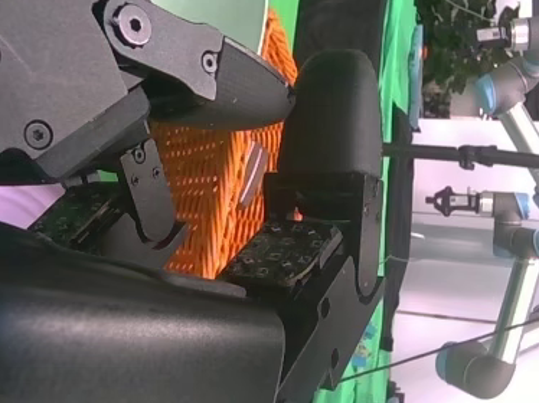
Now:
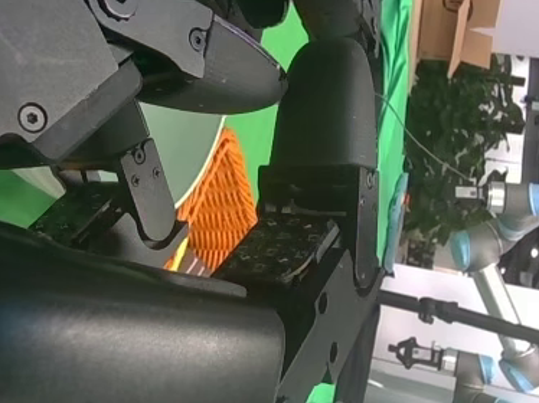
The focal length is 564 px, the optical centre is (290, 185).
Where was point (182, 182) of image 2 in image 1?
hidden
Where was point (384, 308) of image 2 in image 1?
[418, 163]
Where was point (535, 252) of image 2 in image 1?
out of view
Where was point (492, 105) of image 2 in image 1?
out of view
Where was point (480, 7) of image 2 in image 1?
out of view
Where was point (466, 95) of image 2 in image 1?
out of view
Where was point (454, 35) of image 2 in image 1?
out of view
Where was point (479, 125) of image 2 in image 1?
out of view
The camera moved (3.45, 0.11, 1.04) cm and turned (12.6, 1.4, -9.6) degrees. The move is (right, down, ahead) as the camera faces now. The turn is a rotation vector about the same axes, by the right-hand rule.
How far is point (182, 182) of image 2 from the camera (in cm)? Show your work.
In image 1: hidden, so can't triangulate
Depth by eye ≈ 31.4 cm
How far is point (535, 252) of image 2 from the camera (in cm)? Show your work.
In image 1: out of view, so can't triangulate
Depth by eye ≈ 551.8 cm
